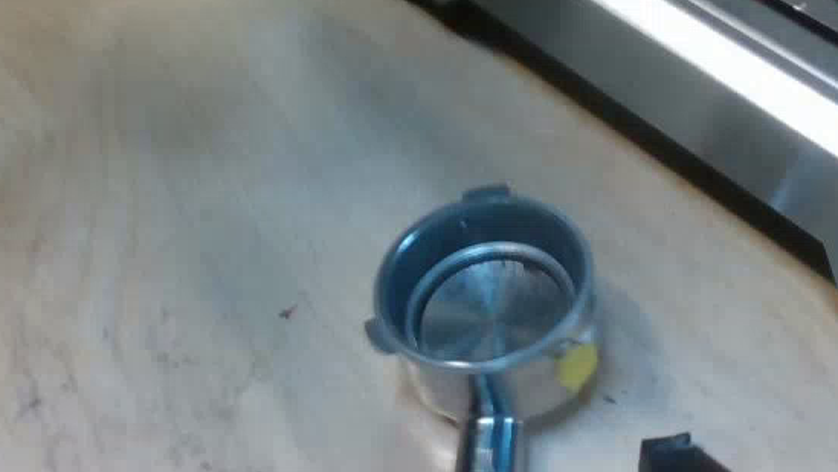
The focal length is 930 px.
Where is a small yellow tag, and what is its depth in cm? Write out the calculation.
Position in the image: (577, 365)
Endpoints: (562, 382), (595, 344)
Apparent size = sqrt((595 - 562)^2 + (382 - 344)^2) = 50 px
Actual size: about 1.3 cm
Depth = focal length * actual size / apparent size = 930 * 1.3 / 50 = 24.2 cm
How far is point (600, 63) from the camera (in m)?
0.289
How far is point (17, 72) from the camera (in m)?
0.372
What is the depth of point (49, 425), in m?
0.288
